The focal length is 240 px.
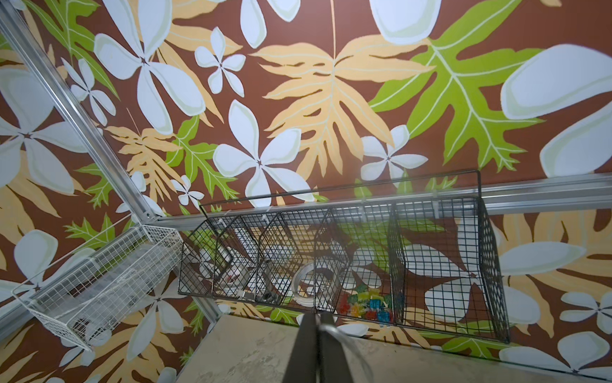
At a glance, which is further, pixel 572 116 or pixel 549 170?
pixel 549 170

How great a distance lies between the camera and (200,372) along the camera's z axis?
71.8 centimetres

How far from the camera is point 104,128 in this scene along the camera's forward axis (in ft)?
2.05

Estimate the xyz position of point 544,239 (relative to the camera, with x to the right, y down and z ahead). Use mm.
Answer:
(358, 67, 345)

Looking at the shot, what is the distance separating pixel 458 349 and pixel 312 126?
562 mm

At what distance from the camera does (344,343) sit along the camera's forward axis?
2.068 ft

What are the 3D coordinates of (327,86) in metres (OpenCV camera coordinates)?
(0.032, -0.145, 0.353)

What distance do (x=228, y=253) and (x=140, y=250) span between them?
0.24m

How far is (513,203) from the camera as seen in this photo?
0.31 m

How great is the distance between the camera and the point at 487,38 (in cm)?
26.0

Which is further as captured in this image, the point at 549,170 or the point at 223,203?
the point at 223,203

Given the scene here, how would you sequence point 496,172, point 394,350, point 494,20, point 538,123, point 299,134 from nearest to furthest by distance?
point 494,20, point 538,123, point 496,172, point 299,134, point 394,350

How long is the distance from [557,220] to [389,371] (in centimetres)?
44.2

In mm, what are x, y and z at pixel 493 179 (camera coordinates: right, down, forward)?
(268, -16, 330)

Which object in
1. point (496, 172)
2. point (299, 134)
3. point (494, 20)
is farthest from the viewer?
point (299, 134)

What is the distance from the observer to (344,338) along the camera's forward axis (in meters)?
0.64

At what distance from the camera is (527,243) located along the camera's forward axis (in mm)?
358

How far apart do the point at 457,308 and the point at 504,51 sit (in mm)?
436

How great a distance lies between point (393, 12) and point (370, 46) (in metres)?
0.04

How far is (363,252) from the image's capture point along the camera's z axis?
49.9 centimetres

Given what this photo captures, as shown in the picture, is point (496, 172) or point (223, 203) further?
point (223, 203)

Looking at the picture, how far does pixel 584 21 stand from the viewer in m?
0.23

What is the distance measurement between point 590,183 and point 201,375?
0.93 metres
